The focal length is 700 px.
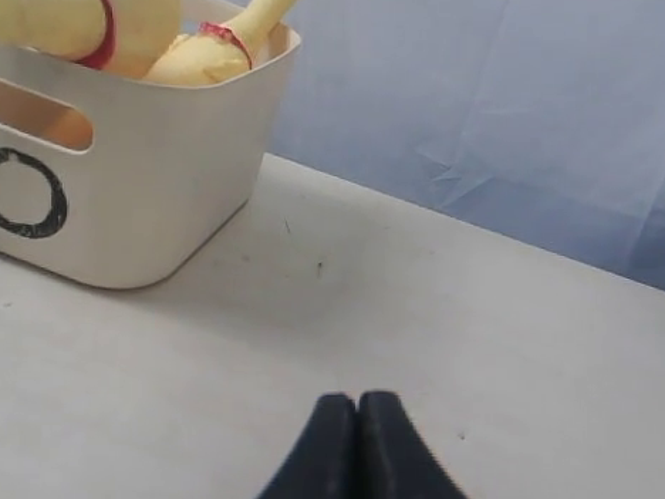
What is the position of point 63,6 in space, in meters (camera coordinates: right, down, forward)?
(-0.128, -0.116, 0.342)

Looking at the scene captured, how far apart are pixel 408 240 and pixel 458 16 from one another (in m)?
0.253

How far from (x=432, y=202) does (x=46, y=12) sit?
1.724 feet

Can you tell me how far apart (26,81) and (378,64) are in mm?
445

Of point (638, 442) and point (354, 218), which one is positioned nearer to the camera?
point (638, 442)

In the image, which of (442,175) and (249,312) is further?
(442,175)

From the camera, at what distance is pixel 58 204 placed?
412 millimetres

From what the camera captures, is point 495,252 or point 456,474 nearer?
point 456,474

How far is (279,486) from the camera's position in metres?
0.086

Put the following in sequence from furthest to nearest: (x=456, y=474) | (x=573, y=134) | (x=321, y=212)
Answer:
1. (x=573, y=134)
2. (x=321, y=212)
3. (x=456, y=474)

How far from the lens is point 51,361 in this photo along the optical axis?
0.379m

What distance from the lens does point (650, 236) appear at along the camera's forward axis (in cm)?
73.1

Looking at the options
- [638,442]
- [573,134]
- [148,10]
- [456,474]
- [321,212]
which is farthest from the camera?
[573,134]

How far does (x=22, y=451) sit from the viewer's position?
326 mm

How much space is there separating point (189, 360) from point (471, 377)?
0.184 m

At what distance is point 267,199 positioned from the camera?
0.610 m

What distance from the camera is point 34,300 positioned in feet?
1.367

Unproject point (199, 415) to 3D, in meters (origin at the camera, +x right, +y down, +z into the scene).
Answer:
(-0.070, 0.088, 0.372)

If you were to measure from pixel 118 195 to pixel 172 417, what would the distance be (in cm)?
12.9

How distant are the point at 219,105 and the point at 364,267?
0.196 metres

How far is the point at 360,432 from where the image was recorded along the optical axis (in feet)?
0.328

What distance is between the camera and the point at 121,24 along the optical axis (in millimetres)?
387

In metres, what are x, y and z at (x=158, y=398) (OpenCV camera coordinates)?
(-0.092, 0.079, 0.375)
